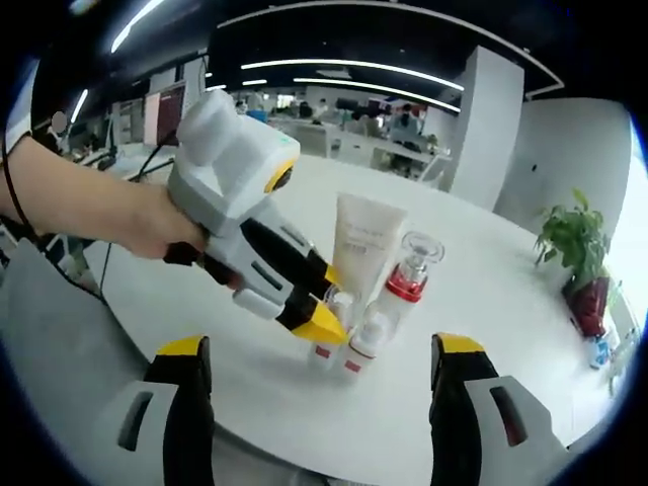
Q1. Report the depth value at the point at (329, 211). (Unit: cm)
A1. 58.2 cm

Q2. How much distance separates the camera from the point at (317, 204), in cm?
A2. 61.2 cm

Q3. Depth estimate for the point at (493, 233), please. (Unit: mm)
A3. 655 mm

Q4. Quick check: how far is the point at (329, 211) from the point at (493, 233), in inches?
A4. 26.7 in

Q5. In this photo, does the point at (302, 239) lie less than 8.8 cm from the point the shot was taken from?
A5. nope

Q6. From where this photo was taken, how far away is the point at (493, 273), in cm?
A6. 42.7 cm

